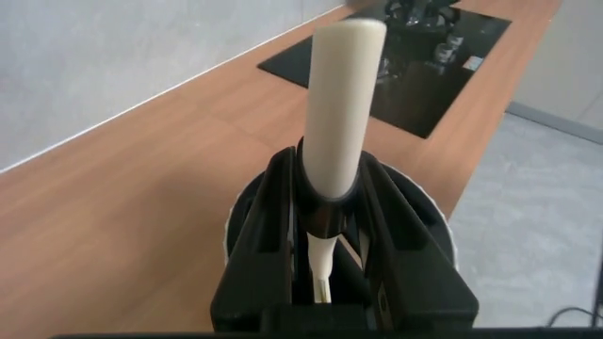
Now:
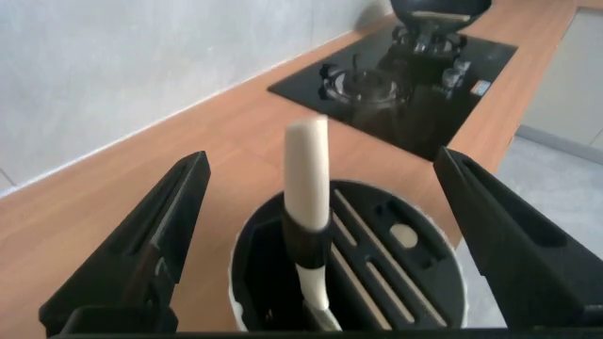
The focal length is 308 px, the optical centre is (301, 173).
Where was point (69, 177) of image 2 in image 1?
[56, 159]
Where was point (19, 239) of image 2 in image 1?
[8, 222]
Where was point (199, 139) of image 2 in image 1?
[189, 118]
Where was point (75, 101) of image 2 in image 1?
[58, 79]
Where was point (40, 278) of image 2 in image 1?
[33, 260]
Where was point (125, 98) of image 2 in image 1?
[111, 76]
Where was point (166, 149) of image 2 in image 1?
[155, 128]
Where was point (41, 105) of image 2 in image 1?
[22, 84]
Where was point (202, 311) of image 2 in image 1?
[198, 288]
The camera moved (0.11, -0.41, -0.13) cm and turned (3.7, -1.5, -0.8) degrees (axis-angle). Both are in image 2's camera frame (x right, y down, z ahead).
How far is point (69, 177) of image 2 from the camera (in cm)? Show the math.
In image 1: (56, 159)
Lens distortion: small
With the camera's turn undone = (56, 159) rotated by (-3.7, 1.5, 0.8) degrees = (69, 176)
Parallax in y = 176 - 177 = -1 px, too small to triangulate
Depth ≈ 52.3 cm
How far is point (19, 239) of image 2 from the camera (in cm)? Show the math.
In image 1: (8, 222)
Lens distortion: too large to triangulate
Depth ≈ 42.3 cm
